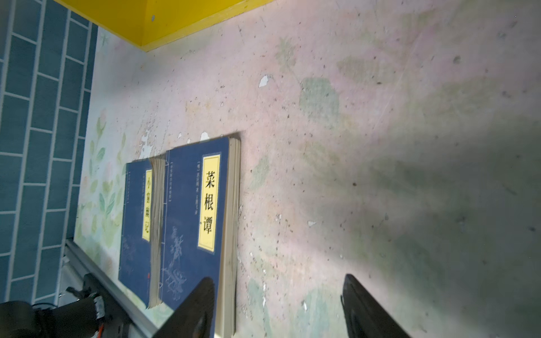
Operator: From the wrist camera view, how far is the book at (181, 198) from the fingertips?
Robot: 186 mm
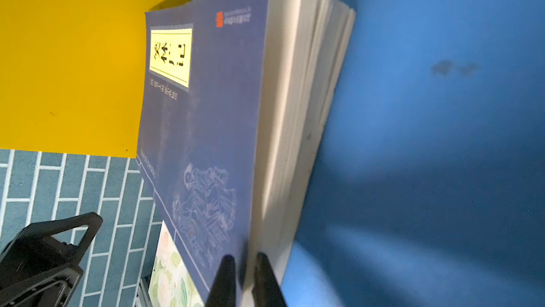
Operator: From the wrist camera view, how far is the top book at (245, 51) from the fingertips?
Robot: 72 mm
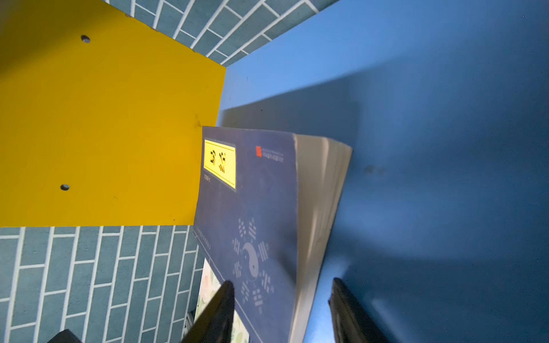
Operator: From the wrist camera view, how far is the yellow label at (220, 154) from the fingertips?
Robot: 127 mm
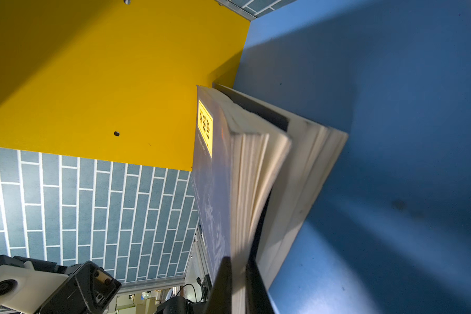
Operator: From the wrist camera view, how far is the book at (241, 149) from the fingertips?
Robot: 60 mm
